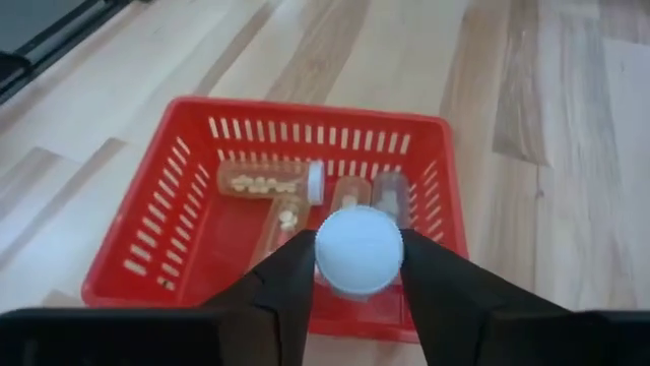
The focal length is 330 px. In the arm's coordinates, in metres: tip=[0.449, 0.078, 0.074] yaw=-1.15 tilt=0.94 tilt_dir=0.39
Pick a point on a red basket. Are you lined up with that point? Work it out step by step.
Red basket: pixel (163, 220)
Where the gripper would land, going straight down: (357, 241)
Offset right in the picture ~ -0.094 m
Offset up in the picture ~ 0.035 m
Picture right, in the arm's axes = (cos(yaw), sin(yaw)) = (cos(-1.15), sin(-1.15)) = (0.408, -0.913)
Picture up, in the arm's axes = (-sin(yaw), cos(yaw)) = (0.913, 0.408)
Move = offset right * picture right + offset up * picture up = -0.094 * (0.408, -0.913) + 0.035 * (0.913, 0.408) = (-0.006, 0.100) m
New position = tip + move = (0.449, 0.078) + (-0.006, 0.100) = (0.443, 0.178) m
Distance to move = sqrt((-0.006)**2 + 0.100**2) = 0.100 m
Lined up (within 0.02 m)? 0.100 >= 0.02, so no
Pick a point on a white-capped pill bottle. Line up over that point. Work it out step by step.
White-capped pill bottle: pixel (358, 250)
Where the gripper would land, going straight down: (357, 241)
Offset right in the picture ~ -0.002 m
Offset up in the picture ~ -0.008 m
Picture right, in the arm's axes = (cos(yaw), sin(yaw)) = (cos(-1.15), sin(-1.15)) = (0.408, -0.913)
Picture up, in the arm's axes = (-sin(yaw), cos(yaw)) = (0.913, 0.408)
Move = offset right * picture right + offset up * picture up = -0.002 * (0.408, -0.913) + (-0.008) * (0.913, 0.408) = (-0.008, -0.001) m
New position = tip + move = (0.449, 0.078) + (-0.008, -0.001) = (0.441, 0.077) m
Distance to move = sqrt((-0.008)**2 + (-0.001)**2) = 0.008 m
Lined up already (within 0.02 m)? 0.008 < 0.02, so yes
